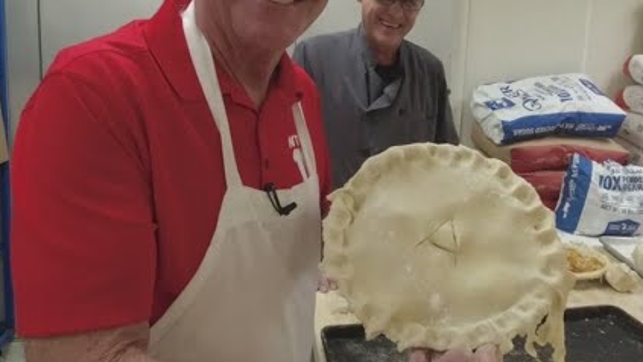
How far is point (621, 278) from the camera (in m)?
1.669
